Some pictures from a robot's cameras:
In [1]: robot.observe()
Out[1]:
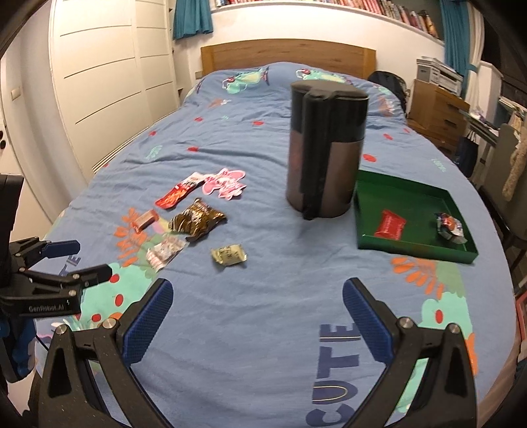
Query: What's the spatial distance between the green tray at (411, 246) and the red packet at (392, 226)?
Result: Straight line: 0.063 m.
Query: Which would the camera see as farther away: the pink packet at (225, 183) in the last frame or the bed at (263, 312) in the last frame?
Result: The pink packet is the farther one.
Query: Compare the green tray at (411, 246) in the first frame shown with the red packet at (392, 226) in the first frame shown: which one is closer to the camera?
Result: Going with the green tray.
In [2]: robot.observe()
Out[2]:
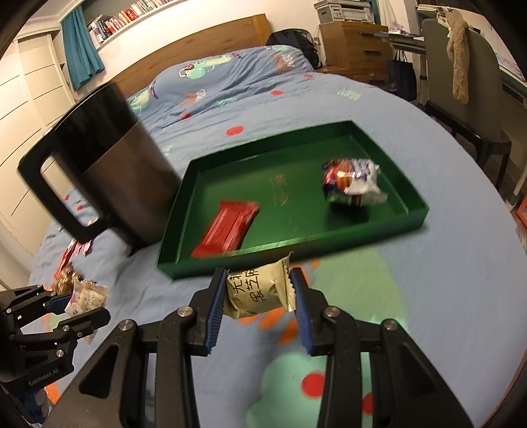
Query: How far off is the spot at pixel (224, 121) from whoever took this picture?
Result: It's roughly 0.518 m from the lens.
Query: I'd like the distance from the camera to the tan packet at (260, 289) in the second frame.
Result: 0.100 m from the camera.
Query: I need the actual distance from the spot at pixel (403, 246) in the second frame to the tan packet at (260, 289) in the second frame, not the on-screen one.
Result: My estimate is 0.159 m.
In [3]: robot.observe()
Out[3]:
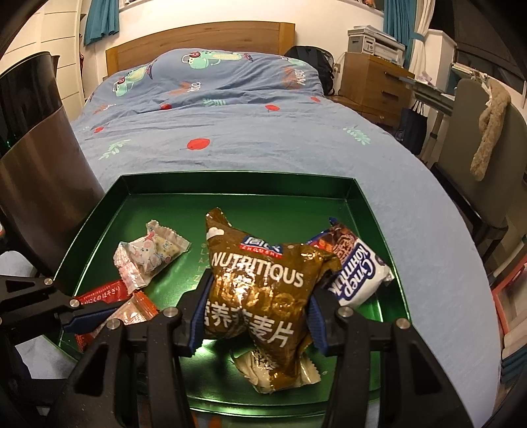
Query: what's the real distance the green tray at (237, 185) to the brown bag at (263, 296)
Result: approx 0.167 m
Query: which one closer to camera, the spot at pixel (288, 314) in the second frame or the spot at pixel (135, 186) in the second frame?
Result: Should be the spot at pixel (288, 314) in the second frame.
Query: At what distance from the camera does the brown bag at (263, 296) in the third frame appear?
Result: The brown bag at (263, 296) in the third frame sits about 0.081 m away.
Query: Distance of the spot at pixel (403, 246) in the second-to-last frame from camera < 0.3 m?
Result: Yes
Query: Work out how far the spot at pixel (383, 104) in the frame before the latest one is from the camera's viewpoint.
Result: Around 0.372 m.
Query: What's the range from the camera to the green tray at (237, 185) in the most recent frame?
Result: I'd say 0.229 m.
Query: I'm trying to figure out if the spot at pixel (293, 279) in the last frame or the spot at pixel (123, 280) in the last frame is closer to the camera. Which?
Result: The spot at pixel (293, 279) in the last frame, I think.
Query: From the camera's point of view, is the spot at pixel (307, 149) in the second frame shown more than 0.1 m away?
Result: Yes
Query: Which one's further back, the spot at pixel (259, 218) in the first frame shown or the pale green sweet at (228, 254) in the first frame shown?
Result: The farther one is the spot at pixel (259, 218) in the first frame shown.
